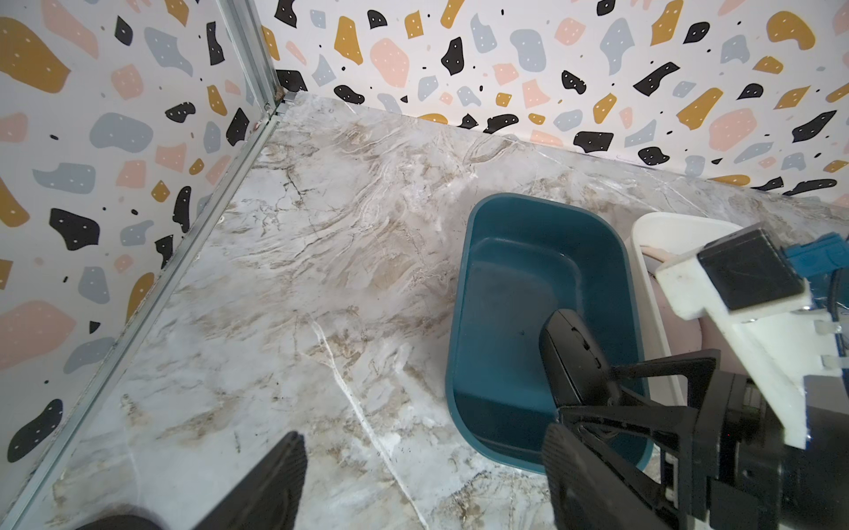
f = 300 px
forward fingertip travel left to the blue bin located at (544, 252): 27.2 cm
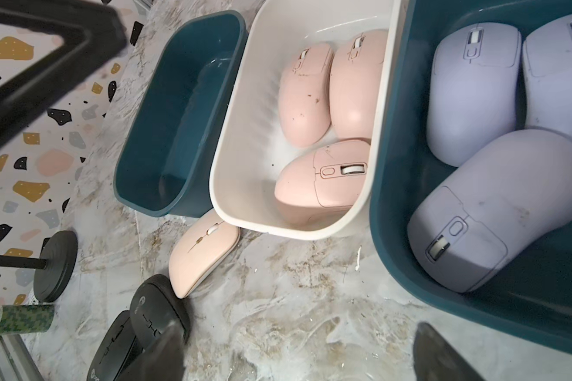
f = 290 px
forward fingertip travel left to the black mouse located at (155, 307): 16.7 cm
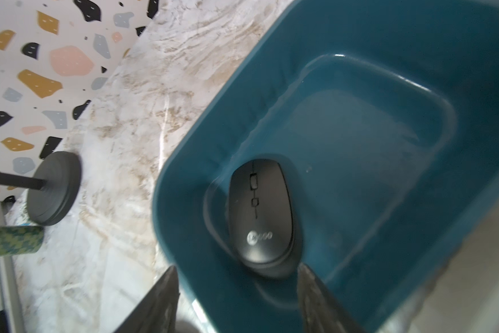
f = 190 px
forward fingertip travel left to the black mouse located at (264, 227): 5.3 cm
